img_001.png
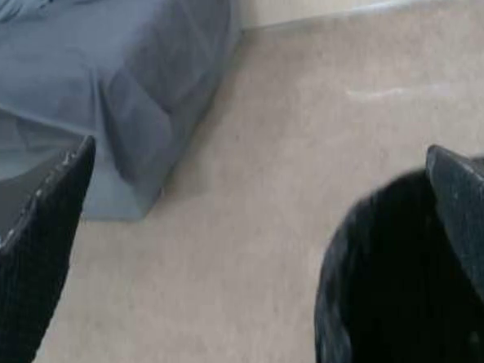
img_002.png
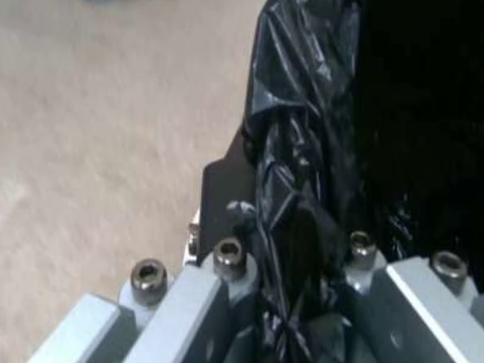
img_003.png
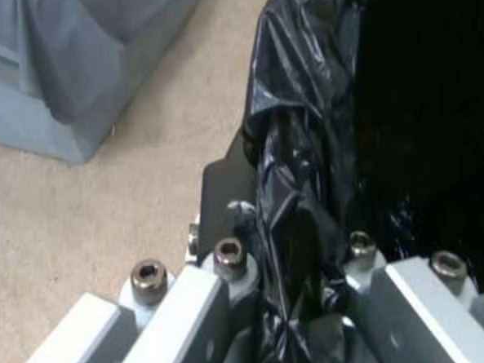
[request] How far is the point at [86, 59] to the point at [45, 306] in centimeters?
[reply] 27.2
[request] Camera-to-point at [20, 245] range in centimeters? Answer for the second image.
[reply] 50.1
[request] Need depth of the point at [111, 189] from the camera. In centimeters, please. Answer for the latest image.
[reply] 66.4
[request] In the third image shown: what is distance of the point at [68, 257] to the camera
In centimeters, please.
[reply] 59.3
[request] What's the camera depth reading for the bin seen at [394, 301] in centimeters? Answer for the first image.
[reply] 39.4
